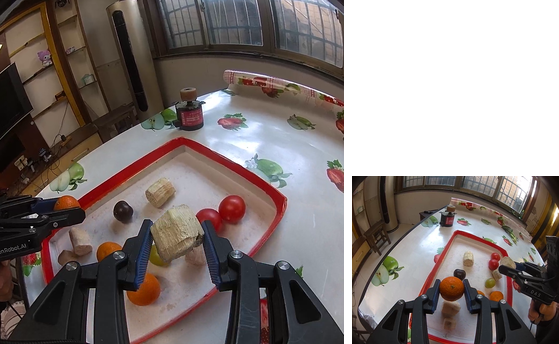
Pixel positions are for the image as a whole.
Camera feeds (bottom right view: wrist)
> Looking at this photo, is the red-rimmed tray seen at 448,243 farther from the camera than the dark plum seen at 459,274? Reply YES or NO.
YES
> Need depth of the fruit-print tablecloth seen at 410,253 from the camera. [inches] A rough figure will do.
8in
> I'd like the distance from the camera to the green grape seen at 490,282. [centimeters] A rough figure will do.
17cm
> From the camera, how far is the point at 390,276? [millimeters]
150mm
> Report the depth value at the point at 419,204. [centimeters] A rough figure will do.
116cm
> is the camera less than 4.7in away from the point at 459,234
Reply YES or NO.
NO
